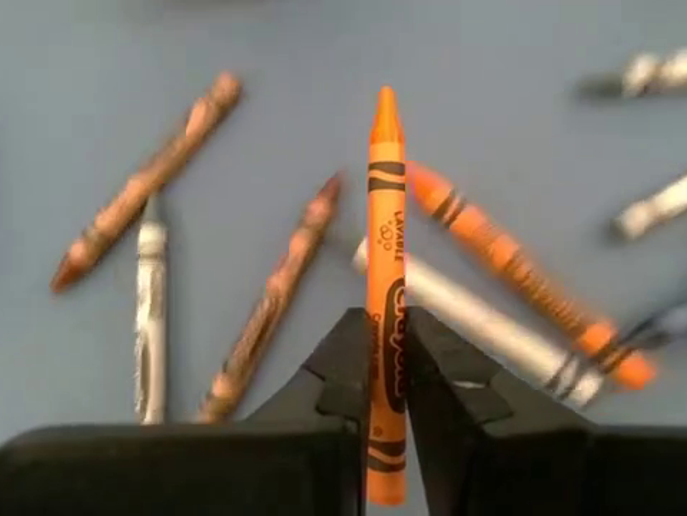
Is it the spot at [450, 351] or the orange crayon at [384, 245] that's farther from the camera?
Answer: The orange crayon at [384, 245].
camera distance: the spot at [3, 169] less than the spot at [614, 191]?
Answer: No.
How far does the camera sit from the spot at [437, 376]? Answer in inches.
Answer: 3.0 inches.
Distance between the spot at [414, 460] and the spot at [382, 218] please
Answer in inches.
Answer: 2.8 inches.
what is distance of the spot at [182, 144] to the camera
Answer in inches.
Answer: 6.1 inches.
